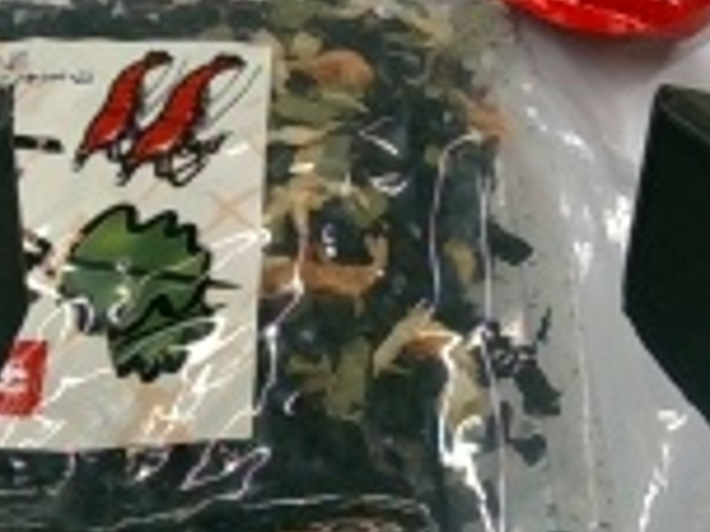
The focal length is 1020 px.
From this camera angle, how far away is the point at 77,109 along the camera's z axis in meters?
0.20

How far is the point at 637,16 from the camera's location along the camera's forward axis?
0.25 metres

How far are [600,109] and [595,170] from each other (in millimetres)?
33

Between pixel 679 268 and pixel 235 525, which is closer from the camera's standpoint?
pixel 679 268

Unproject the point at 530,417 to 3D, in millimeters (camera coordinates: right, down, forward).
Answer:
(29, 25, 174)

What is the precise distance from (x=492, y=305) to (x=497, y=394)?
0.02m

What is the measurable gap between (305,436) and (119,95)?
0.09 m

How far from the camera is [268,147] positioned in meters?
0.19

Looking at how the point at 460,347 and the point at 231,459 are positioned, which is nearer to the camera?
the point at 231,459

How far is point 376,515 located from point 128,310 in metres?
0.05

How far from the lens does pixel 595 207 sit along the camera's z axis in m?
0.21

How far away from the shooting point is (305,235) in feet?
0.60

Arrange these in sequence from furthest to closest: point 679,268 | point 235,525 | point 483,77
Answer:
1. point 483,77
2. point 235,525
3. point 679,268

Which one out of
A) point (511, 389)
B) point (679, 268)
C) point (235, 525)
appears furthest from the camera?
point (511, 389)

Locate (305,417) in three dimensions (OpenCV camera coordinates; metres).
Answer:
(-0.008, 0.024, 0.162)

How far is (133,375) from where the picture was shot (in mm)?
161

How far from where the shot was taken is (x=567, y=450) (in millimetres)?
172

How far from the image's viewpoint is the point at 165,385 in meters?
0.16

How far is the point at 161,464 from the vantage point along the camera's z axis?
15.4cm

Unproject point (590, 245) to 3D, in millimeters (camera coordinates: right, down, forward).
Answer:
(46, -4, 207)

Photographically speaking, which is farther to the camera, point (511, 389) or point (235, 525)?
point (511, 389)

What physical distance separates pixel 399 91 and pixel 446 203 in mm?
31
